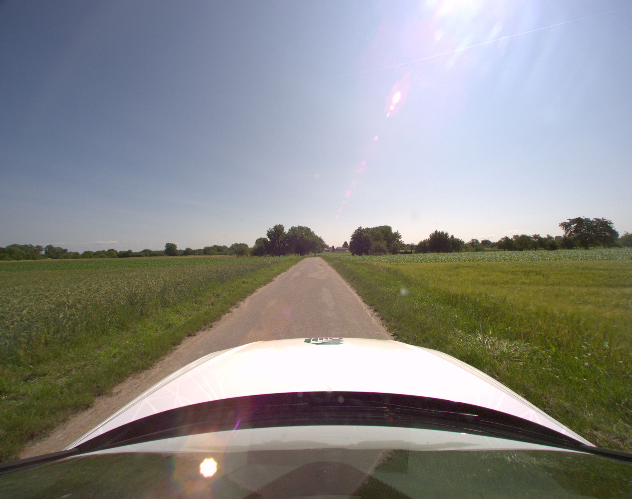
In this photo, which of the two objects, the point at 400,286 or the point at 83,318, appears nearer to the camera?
the point at 83,318

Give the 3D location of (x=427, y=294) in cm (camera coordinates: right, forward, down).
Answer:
(291, 642, 125)

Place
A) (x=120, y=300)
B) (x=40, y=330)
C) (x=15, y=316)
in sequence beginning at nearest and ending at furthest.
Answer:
1. (x=40, y=330)
2. (x=15, y=316)
3. (x=120, y=300)

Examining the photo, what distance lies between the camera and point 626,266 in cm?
1492

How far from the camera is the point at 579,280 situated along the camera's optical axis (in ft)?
35.7

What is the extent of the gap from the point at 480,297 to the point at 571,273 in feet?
41.1

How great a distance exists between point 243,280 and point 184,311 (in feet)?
18.6

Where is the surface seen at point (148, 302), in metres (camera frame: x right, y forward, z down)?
(-4.35, 5.98, 1.37)

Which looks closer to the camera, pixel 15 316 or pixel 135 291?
pixel 15 316

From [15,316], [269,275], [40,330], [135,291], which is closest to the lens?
[40,330]

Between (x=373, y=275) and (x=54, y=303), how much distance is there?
10.2m

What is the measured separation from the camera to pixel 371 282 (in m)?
8.86

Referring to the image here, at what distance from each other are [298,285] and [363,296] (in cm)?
352

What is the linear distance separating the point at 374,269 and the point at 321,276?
308cm

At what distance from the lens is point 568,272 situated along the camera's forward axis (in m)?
12.8

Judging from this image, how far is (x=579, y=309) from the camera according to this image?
14.9 feet

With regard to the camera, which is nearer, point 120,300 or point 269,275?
point 120,300

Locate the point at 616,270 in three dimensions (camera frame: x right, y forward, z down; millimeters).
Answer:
(16423, 13134, 1232)

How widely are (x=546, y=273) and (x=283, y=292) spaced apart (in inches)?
559

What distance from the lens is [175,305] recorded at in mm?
6790

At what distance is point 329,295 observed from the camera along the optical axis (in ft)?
26.1

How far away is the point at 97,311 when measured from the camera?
472 cm

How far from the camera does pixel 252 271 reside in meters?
16.1
